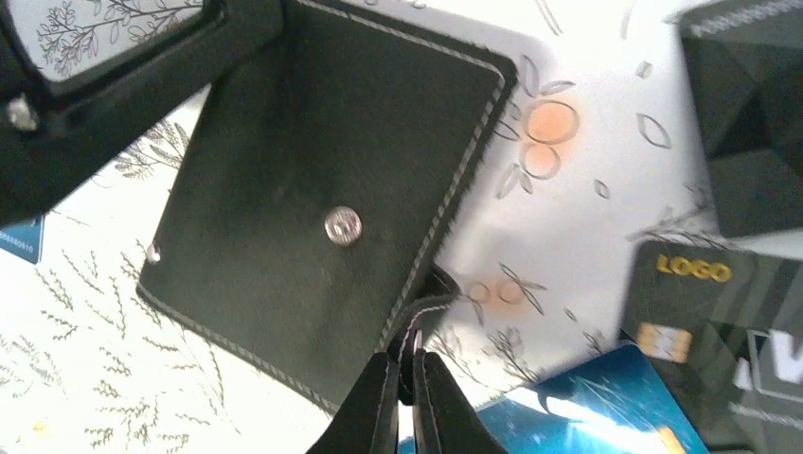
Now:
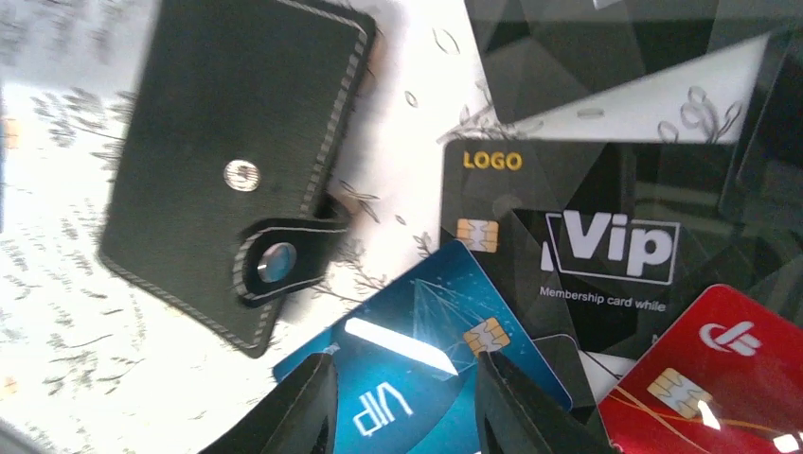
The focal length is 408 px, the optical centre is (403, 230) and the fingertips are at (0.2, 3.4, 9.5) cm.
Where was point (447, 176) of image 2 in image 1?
[635, 277]
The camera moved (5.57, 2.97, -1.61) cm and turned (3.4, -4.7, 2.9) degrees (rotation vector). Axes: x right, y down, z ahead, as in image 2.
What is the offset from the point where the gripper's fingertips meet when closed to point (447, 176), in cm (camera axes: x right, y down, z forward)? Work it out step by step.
Match in image 1: (635, 277)
Lens distortion: small
Corrected for the turn = (635, 277) rotated by (-3.4, 4.7, -2.9) degrees = (687, 291)
Parallax in x = 687 - 447 = 240 px
Pixels from centre = 687 - 403 = 284 px
Depth = (focal length * move right - pixels from centre * move ahead) / parallax = (408 * 5.57 - 284 * (-1.61)) / 240 = (2272.56 - (-457.24)) / 240 = 2729.8 / 240 = 11.4 cm
Right of the camera = (x - centre x) * depth / focal length = (447 - 403) * 11.4 / 408 = 1.2 cm
Down from the camera = (y - centre y) * depth / focal length = (176 - 230) * 11.4 / 408 = -1.5 cm
From the fingertips = (right, down, depth) - fingertips = (1.2, -1.5, 11.4) - (0.2, 3.4, 9.5) = (1.0, -4.9, 1.9) cm
Is that point where the fingertips would close? no
